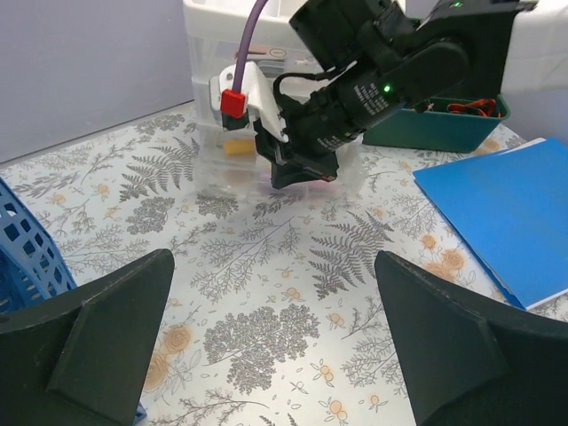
Would the surface at <240, 240> be farther from the viewpoint than the surface at <402, 382>?
=> yes
Would the surface at <88, 119> be farther from the viewpoint than the surface at <524, 369>?
=> yes
Would the surface at <132, 346> be farther from the viewpoint than the surface at <310, 188>?
=> no
